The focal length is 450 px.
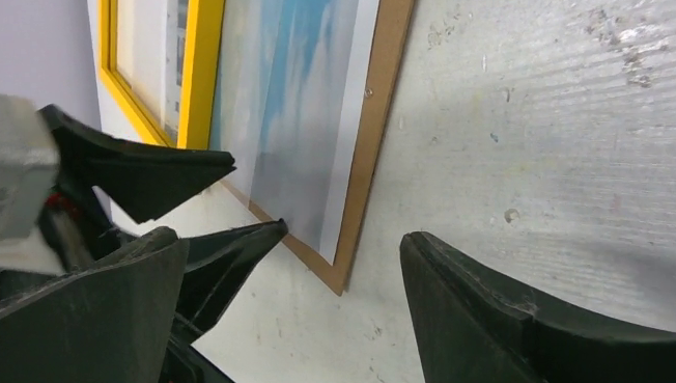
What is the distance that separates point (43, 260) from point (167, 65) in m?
0.313

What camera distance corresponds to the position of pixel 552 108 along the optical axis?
16.3 cm

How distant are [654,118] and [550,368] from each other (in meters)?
0.107

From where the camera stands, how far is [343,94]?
0.786ft

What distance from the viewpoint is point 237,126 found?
1.093 ft

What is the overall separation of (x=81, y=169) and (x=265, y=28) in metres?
0.143

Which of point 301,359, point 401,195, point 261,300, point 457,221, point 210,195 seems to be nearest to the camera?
point 457,221

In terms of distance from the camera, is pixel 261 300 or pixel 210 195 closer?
pixel 261 300

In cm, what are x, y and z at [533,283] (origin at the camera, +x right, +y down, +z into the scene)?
(7.4, 3.5, 17.7)

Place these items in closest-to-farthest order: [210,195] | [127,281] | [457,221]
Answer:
[127,281] → [457,221] → [210,195]

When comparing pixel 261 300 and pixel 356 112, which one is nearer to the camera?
pixel 356 112

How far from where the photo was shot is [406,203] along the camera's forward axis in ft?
0.724

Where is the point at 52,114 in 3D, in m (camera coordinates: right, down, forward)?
(-0.141, -0.038, 0.210)

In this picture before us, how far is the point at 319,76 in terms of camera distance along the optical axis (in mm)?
253

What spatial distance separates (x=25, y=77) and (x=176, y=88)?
0.420 metres

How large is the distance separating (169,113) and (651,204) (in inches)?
16.22

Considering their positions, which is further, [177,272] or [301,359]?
[301,359]

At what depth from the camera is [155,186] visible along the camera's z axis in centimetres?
27.2

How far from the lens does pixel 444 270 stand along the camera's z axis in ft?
0.373

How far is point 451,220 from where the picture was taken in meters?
0.202

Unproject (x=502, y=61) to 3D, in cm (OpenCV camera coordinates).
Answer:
(6.2, -4.9, 17.5)

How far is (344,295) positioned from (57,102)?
2.173 feet

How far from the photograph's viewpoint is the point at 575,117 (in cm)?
15.8
